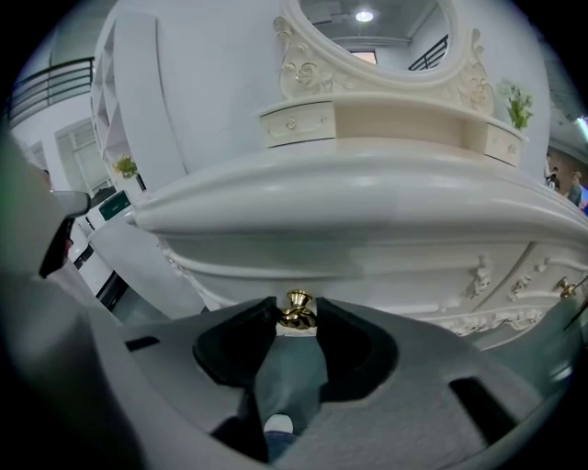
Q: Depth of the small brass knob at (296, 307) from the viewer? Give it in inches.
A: It's roughly 3.8in from the lens.
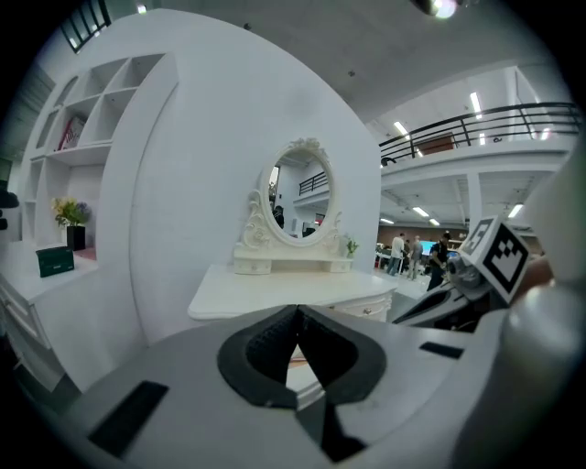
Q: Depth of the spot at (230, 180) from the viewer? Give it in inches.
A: It's roughly 27.1in from the lens.
